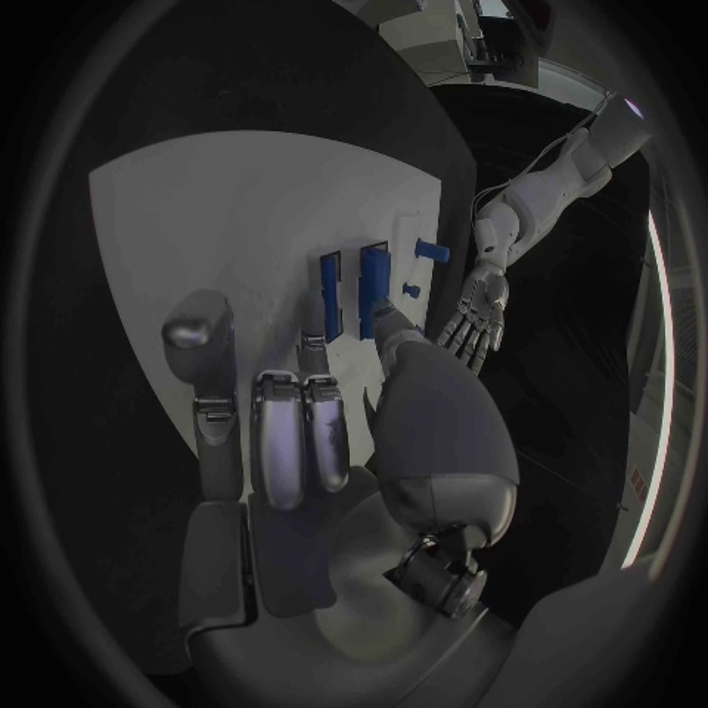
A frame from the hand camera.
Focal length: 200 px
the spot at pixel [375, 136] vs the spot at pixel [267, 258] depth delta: 3 cm
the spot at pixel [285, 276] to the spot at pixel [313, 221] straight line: 4 cm
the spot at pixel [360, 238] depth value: 18 cm
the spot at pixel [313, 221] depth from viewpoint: 14 cm
